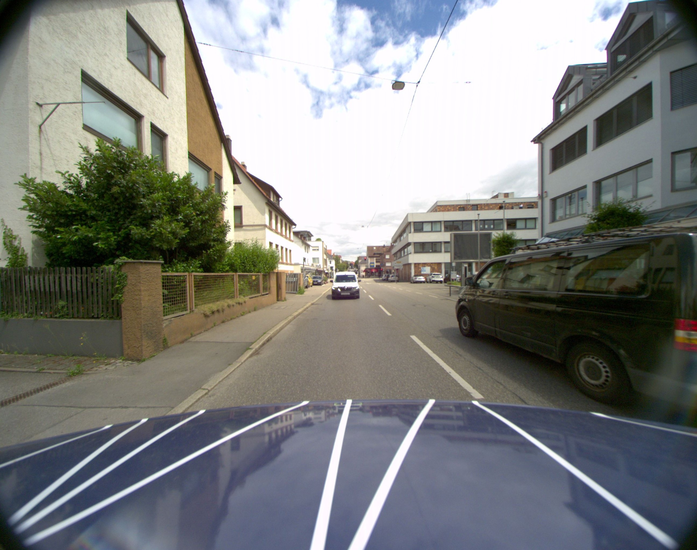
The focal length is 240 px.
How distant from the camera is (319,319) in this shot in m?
9.32

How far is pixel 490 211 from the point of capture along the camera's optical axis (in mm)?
41463

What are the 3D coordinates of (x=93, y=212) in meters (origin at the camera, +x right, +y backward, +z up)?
(-5.23, -4.99, 1.34)

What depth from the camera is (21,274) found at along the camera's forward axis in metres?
5.08

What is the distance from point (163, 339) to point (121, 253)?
6.85 feet

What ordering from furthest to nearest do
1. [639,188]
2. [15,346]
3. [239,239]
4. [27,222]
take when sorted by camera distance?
1. [239,239]
2. [639,188]
3. [27,222]
4. [15,346]

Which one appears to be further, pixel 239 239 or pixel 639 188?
pixel 239 239

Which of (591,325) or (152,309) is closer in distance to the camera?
(591,325)

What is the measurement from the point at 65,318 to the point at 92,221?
1831 mm

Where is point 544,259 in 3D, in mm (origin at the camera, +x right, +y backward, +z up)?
(4066, -5108, 391)

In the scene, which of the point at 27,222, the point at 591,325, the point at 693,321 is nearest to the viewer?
the point at 693,321

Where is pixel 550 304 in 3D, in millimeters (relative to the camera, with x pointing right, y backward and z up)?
(2810, -3430, -369)

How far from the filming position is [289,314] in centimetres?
976

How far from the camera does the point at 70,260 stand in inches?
185

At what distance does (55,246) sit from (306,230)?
218ft

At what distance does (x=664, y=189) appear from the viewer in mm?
9829

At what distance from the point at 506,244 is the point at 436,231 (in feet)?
96.2

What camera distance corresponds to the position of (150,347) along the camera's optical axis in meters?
4.50

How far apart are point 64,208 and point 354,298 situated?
13.7m

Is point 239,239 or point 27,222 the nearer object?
point 27,222

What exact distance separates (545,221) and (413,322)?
14.6 metres

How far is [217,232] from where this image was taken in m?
7.81

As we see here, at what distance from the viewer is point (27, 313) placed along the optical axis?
4.35 meters
